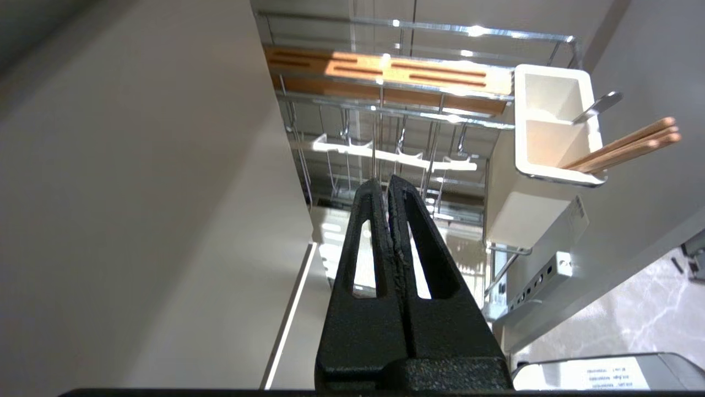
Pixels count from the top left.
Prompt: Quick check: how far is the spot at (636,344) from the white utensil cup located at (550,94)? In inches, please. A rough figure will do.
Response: 27 in

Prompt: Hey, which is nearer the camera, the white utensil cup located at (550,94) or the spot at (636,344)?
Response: the white utensil cup located at (550,94)

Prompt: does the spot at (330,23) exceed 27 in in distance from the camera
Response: no

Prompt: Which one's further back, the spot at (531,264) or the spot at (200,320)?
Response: the spot at (531,264)

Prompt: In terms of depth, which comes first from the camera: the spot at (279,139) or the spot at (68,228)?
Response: the spot at (68,228)

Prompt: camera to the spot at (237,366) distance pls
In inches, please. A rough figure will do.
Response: 12 in

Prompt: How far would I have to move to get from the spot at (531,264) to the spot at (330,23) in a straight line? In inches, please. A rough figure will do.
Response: 20 in

